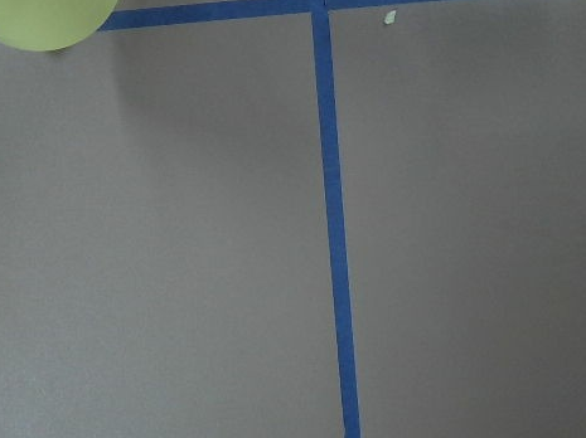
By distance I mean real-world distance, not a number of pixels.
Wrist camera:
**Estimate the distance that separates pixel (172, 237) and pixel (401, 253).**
136 millimetres.

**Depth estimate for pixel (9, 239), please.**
336 millimetres.

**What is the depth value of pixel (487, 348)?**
360 millimetres.

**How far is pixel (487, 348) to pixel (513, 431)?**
57 millimetres.

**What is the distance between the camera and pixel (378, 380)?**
358 millimetres.

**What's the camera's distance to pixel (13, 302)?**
340 millimetres.

